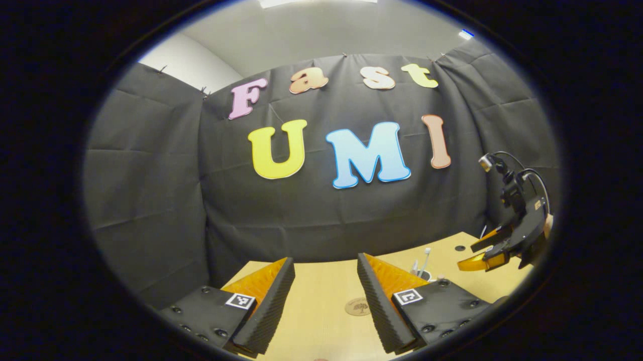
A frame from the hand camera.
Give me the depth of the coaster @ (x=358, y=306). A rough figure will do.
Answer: 38 centimeters.
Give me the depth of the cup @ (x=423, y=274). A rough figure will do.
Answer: 37 centimeters.
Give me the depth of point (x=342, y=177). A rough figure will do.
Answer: 80 centimeters.
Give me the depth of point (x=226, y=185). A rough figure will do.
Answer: 87 centimeters.
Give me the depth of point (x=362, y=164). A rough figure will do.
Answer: 79 centimeters.
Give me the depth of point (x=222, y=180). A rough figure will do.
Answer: 87 centimeters.
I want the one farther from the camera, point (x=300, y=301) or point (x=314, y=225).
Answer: Point (x=314, y=225).
